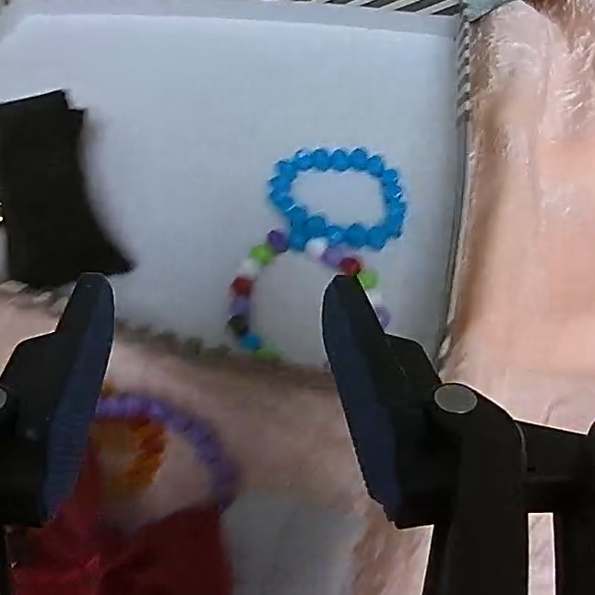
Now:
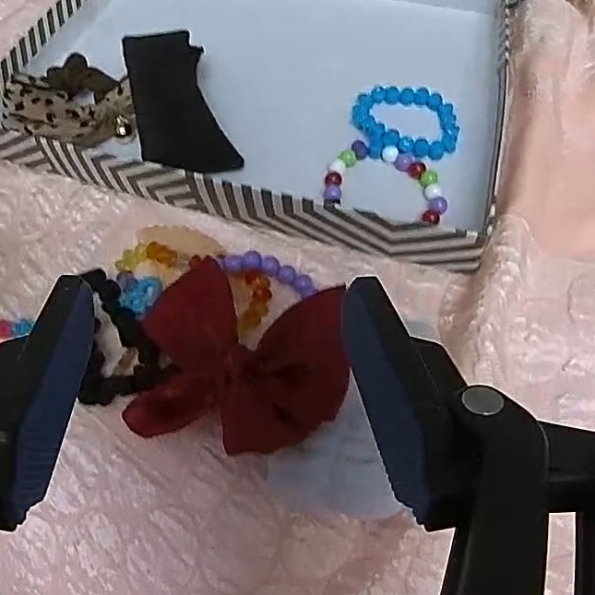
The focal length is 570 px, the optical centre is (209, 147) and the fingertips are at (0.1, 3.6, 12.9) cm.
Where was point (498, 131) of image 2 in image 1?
[458, 206]
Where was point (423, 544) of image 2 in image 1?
out of view
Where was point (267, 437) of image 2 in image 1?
out of view
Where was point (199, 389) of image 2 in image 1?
[67, 583]
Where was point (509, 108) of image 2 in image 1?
[472, 173]
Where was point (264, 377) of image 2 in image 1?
[130, 591]
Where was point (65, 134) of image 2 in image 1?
out of view
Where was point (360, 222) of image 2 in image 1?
[264, 366]
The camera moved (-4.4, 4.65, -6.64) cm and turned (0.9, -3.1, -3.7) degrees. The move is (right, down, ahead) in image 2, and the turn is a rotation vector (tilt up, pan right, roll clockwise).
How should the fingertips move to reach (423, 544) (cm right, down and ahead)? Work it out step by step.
Same point in image 1: out of view, so can't triangulate
Depth by eye ~ 15.9 cm
Right of the camera ~ 7.8 cm
Down from the camera ~ 14.5 cm
Offset = (right, down, depth) - fingertips = (7.8, 14.5, 15.9) - (0.1, 3.6, 12.9) = (7.7, 10.9, 3.0) cm
Would the fingertips close on that exact spot? no
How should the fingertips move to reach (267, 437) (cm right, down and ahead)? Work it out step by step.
Same point in image 1: out of view, so can't triangulate
Depth by eye ~ 16.7 cm
Right of the camera ~ 1.9 cm
Down from the camera ~ 9.4 cm
Offset = (right, down, depth) - fingertips = (1.9, 9.4, 16.7) - (0.1, 3.6, 12.9) = (1.8, 5.8, 3.8) cm
Would the fingertips close on that exact spot? no
